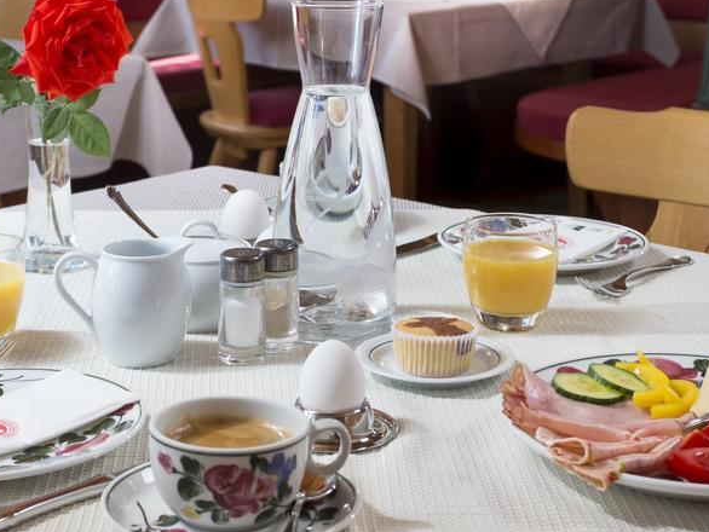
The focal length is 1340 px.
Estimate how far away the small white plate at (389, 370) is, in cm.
106.0
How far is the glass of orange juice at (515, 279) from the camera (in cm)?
116.8
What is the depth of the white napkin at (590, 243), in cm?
142.5
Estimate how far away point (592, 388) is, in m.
0.96
